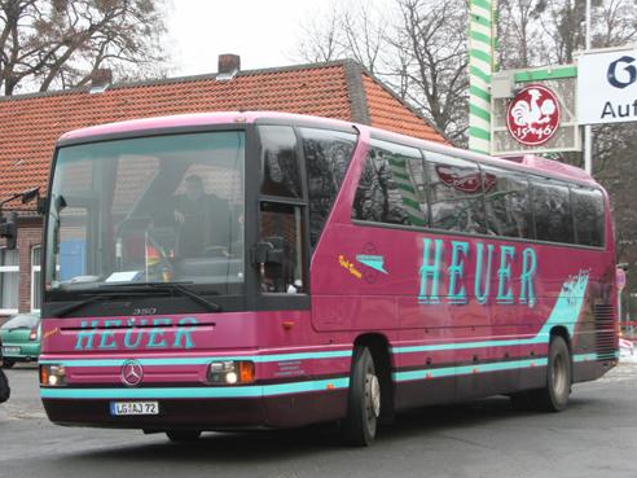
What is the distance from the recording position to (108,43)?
5103 centimetres

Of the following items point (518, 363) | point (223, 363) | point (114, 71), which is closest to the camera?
point (223, 363)

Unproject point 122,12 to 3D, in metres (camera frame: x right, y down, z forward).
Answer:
(-8.03, -9.28, 50.83)

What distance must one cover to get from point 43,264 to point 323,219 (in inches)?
109

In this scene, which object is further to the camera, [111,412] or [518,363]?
[518,363]

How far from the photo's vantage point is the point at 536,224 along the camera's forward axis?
57.4 ft

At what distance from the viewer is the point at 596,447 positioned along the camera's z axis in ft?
42.0

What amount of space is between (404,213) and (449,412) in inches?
188

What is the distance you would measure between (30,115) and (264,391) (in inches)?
1239

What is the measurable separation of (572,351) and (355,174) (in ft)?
23.6

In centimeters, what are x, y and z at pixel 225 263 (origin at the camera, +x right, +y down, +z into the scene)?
(-83, 22, 1107)

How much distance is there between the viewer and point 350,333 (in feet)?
40.6

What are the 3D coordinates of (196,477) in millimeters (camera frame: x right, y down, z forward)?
(-1025, 1996, 10375)

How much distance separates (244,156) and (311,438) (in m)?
3.63

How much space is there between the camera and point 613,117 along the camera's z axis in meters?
27.2

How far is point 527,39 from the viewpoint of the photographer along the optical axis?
51085 millimetres

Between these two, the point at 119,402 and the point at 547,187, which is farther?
the point at 547,187

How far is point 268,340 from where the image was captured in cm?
1105

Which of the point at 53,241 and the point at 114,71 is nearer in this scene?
the point at 53,241

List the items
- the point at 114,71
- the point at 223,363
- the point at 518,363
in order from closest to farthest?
the point at 223,363 < the point at 518,363 < the point at 114,71

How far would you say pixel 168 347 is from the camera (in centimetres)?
1108

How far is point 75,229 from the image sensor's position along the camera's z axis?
11.9 meters

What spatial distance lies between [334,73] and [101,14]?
18607 millimetres
